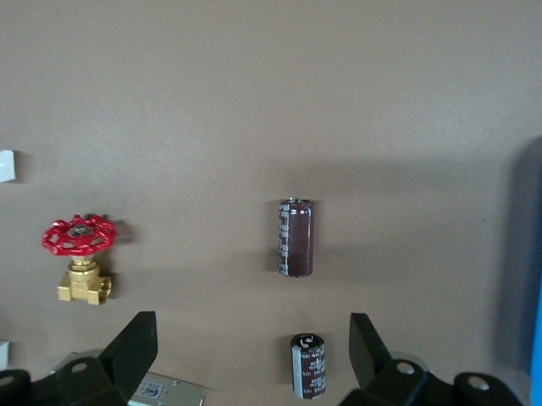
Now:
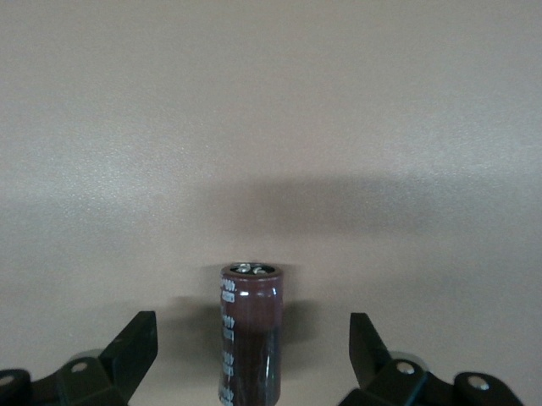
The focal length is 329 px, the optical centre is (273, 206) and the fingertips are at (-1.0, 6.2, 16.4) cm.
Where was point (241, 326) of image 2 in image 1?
[292, 230]
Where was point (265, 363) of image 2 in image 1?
[305, 251]
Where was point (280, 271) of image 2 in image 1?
[312, 201]
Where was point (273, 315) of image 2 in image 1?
[309, 225]
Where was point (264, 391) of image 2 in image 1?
[305, 266]
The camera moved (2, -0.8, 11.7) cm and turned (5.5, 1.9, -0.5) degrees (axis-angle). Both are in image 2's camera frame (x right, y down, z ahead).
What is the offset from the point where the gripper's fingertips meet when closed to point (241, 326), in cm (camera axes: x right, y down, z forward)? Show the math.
Match in image 1: (292, 230)
Lens distortion: small
Corrected for the turn = (292, 230) rotated by (-5.5, -1.9, 0.5) degrees = (281, 262)
Shift in y = 262 - 326 = -64 px
Pixels from centre = 262 - 206 = 56 px
Depth = (focal length × move down - pixels from centre × move ahead) / shift = (329 × (-0.8) - 56 × 11.7) / (-64) = (-263.2 - 655.2) / (-64) = -918.4 / (-64) = 14.3 cm
Right of the camera = (x - centre x) × depth / focal length = (241 - 273) × 14.3 / 329 = -1.4 cm
Down from the camera = (y - centre y) × depth / focal length = (326 - 206) × 14.3 / 329 = 5.2 cm
From the fingertips = (right, down, depth) - fingertips = (-1.4, 5.2, 14.3) - (-1.0, 6.2, 16.4) = (-0.4, -1.0, -2.1) cm
Between the fingers? maybe
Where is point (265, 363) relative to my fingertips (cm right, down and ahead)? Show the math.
Match in image 1: (305, 251)
Lens distortion: small
Corrected for the turn = (305, 251) rotated by (-5.5, -1.9, 0.5) degrees = (294, 284)
Shift in y = 284 - 363 = -79 px
Pixels from centre = 284 - 206 = 78 px
Depth = (focal length × move down - pixels from centre × move ahead) / shift = (329 × (-0.8) - 78 × 11.7) / (-79) = (-263.2 - 912.6) / (-79) = -1175.8 / (-79) = 14.9 cm
Right of the camera = (x - centre x) × depth / focal length = (265 - 273) × 14.9 / 329 = -0.4 cm
Down from the camera = (y - centre y) × depth / focal length = (363 - 206) × 14.9 / 329 = 7.1 cm
From the fingertips = (right, down, depth) - fingertips = (-0.4, 7.1, 14.9) - (-1.0, 6.2, 16.4) = (0.6, 0.9, -1.5) cm
Between the fingers? yes
